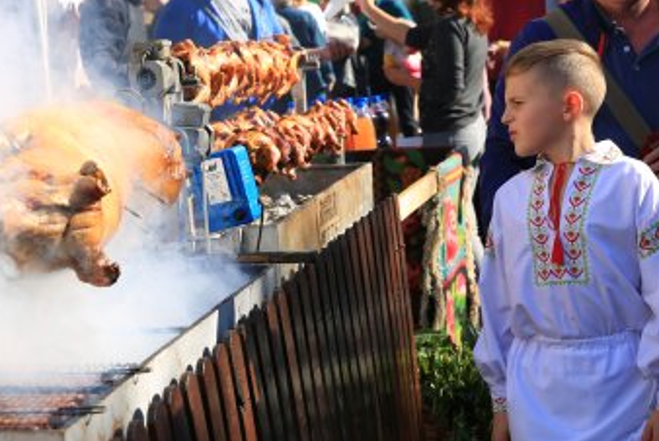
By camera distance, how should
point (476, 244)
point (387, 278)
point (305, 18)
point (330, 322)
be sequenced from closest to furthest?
1. point (330, 322)
2. point (387, 278)
3. point (476, 244)
4. point (305, 18)

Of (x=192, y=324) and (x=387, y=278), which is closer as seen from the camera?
(x=192, y=324)

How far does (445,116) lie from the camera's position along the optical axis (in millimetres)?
8032

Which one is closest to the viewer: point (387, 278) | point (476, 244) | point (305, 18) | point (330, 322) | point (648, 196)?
point (648, 196)

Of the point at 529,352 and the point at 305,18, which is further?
the point at 305,18

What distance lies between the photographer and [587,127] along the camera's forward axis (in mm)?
3564

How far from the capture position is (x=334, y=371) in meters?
4.20

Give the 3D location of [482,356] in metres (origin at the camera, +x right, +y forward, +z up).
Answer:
(0.39, 3.62, -0.35)

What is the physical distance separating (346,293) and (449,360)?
4.88 feet

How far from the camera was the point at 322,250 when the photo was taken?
4.36 m

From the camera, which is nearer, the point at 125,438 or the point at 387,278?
the point at 125,438

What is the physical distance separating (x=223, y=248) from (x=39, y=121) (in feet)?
3.33

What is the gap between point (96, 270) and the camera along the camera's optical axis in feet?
10.9

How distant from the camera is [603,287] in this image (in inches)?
133

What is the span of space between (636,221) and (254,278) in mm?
1386

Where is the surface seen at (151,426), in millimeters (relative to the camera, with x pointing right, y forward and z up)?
(-351, 2719, -406)

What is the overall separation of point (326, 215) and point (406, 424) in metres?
1.18

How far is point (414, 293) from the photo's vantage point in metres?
6.90

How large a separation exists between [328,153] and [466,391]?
204 centimetres

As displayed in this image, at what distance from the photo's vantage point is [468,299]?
7.37 m

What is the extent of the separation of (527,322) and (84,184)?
1.15 meters

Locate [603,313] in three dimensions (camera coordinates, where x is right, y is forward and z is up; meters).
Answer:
(0.66, 3.40, -0.22)

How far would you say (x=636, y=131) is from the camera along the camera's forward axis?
407 centimetres
